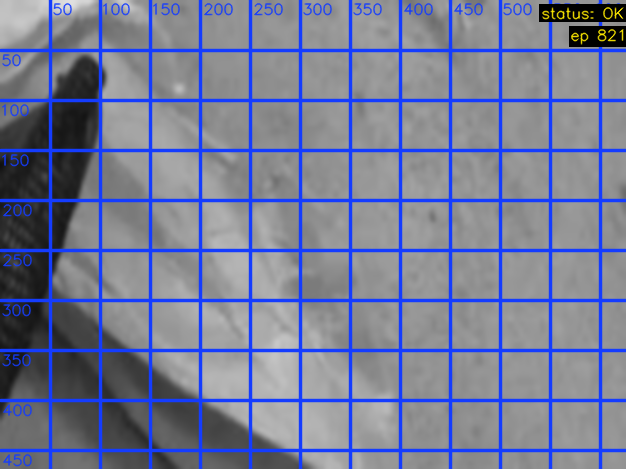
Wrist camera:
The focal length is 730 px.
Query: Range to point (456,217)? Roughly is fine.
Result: About 39 centimeters.
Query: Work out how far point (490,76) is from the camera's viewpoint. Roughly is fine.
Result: About 46 centimeters.
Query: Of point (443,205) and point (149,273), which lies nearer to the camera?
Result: Point (149,273).
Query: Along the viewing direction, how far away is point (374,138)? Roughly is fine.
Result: About 37 centimeters.
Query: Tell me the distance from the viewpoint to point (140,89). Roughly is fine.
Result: About 23 centimeters.
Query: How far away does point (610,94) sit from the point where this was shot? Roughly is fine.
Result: About 56 centimeters.
